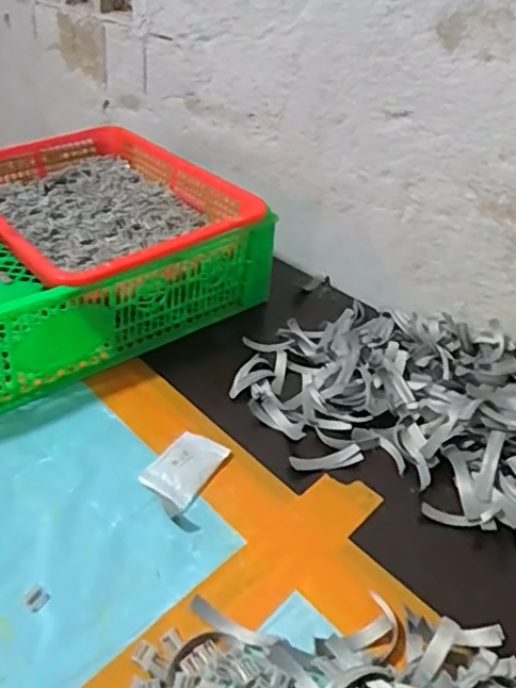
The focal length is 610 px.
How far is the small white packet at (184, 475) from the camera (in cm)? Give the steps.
Opposite edges: (221, 444), (166, 513)
Actual size ≈ 6.4 cm
Size in pixels = √((221 − 166)² + (513 − 444)²) = 88 px
Depth = focal length × actual size ÷ size in pixels = 610 × 6.4 ÷ 88 = 44.4 cm
